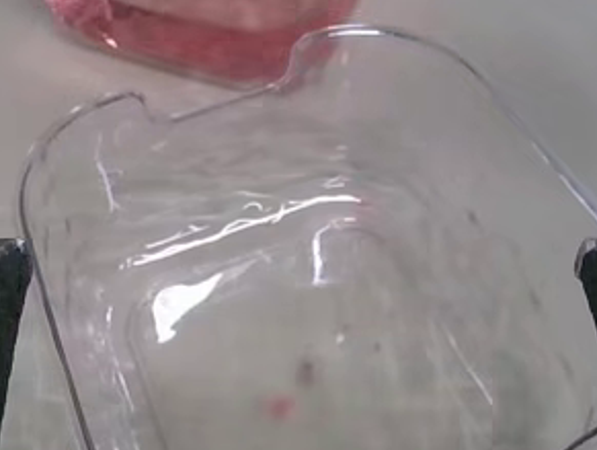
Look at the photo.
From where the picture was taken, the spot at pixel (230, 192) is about 31.4 cm away.
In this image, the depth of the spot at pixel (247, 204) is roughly 31.0 cm.
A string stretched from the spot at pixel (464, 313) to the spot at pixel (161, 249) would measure 11.2 cm.
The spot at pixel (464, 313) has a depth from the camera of 29.3 cm.
